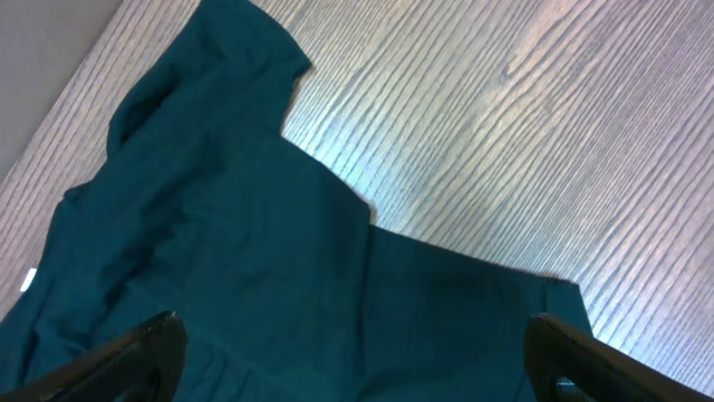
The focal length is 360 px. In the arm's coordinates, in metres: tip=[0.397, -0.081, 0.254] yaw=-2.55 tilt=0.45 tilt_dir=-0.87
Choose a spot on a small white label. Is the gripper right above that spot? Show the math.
Small white label: at (34, 269)
Where the gripper would land: (369, 241)
Gap right in the picture ~ -0.355 m
Gap up in the picture ~ -0.036 m
Picture right, in the arm's axes = (cos(yaw), sin(yaw)) = (cos(-2.55), sin(-2.55)) = (-0.830, -0.558)
Picture up, in the arm's axes = (-sin(yaw), cos(yaw)) = (0.558, -0.830)
Move = gap right * picture right + gap up * picture up = -0.355 * (-0.830, -0.558) + (-0.036) * (0.558, -0.830) = (0.275, 0.228) m
Target = tip + move = (0.397, -0.081) + (0.275, 0.228) = (0.672, 0.147) m
Length of the move = sqrt(0.275**2 + 0.228**2) = 0.357 m
Lined up (within 0.02 m)? 0.357 >= 0.02, so no
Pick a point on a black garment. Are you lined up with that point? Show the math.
Black garment: at (214, 229)
Where the gripper would land: (369, 241)
Gap right in the picture ~ -0.156 m
Gap up in the picture ~ 0.010 m
Picture right, in the arm's axes = (cos(yaw), sin(yaw)) = (cos(-2.55), sin(-2.55)) = (-0.830, -0.558)
Picture up, in the arm's axes = (-sin(yaw), cos(yaw)) = (0.558, -0.830)
Move = gap right * picture right + gap up * picture up = -0.156 * (-0.830, -0.558) + 0.010 * (0.558, -0.830) = (0.135, 0.079) m
Target = tip + move = (0.397, -0.081) + (0.135, 0.079) = (0.532, -0.002) m
Length of the move = sqrt(0.135**2 + 0.079**2) = 0.156 m
Lined up (within 0.02 m)? 0.156 >= 0.02, so no
